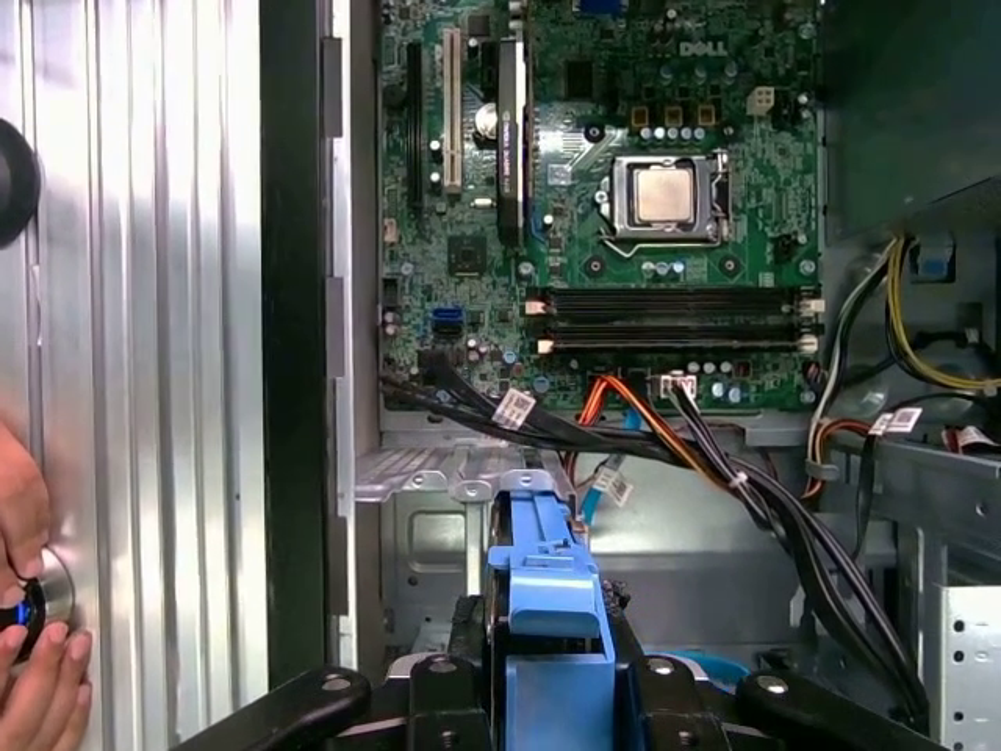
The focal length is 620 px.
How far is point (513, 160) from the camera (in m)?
0.275
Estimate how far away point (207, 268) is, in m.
0.366
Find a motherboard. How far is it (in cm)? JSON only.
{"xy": [599, 165], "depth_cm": 34.3}
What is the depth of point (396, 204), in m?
0.344
